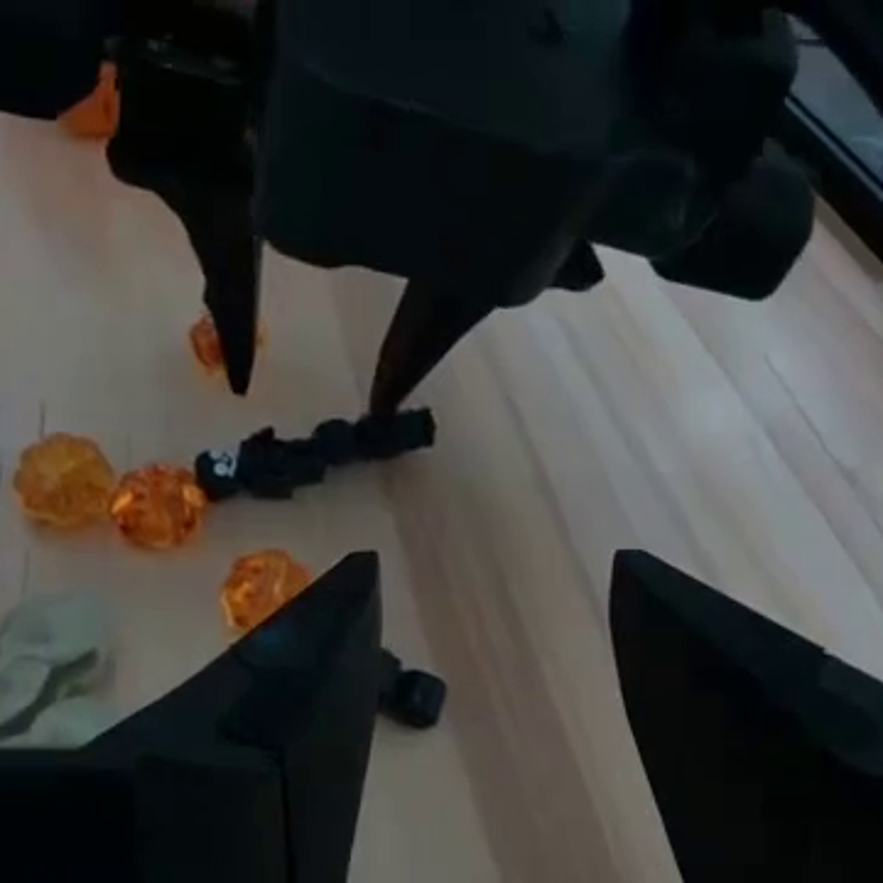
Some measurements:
whats the distance to the orange ball at (160, 501) from the gripper fingers
(Unit: millimeters) Roughly is fine.
=> 120 mm.
